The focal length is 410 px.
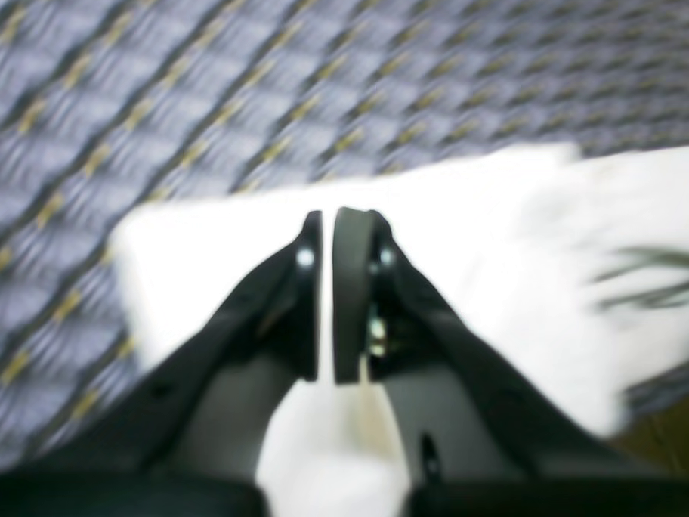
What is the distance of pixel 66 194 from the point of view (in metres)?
0.161

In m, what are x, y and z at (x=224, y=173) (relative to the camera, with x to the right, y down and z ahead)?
(-0.055, -0.038, 0.184)

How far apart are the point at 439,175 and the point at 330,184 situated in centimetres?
5.7

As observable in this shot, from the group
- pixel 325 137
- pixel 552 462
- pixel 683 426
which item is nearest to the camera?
pixel 552 462

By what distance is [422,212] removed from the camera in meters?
0.203

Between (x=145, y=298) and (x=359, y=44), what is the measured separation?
6.54 inches

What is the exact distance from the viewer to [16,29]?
6.37 inches

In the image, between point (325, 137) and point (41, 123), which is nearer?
point (41, 123)

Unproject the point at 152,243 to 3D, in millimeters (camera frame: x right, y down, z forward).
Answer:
(-77, -6, 162)

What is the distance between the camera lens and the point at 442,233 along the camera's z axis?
0.204 m

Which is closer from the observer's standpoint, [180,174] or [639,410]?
[180,174]

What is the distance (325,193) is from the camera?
0.635 feet

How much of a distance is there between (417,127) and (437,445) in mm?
183

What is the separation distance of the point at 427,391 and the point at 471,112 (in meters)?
0.203

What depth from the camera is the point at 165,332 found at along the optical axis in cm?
15.9

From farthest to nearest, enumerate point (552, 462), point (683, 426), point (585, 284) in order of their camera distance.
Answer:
1. point (683, 426)
2. point (585, 284)
3. point (552, 462)

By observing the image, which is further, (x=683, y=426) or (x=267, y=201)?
(x=683, y=426)

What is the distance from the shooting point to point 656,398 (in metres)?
0.254

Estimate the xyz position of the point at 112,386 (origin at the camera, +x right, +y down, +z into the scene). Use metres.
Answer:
(-0.091, 0.050, 0.157)

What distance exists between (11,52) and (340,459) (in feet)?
0.700

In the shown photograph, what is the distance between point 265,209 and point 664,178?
268mm

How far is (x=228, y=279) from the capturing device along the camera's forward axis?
169mm

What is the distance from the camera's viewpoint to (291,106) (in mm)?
201
